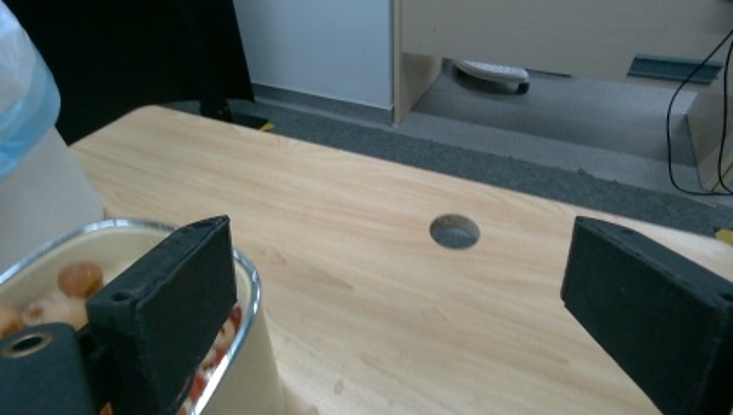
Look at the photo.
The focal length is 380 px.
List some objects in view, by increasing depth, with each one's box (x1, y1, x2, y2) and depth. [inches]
cream metal bucket: [0, 220, 285, 415]; 6.8 in
brown round object: [57, 261, 104, 299]; 8.4 in
white trash bin: [0, 2, 104, 273]; 12.3 in
black cloth: [5, 0, 254, 144]; 56.5 in
white power strip: [453, 61, 529, 93]; 71.2 in

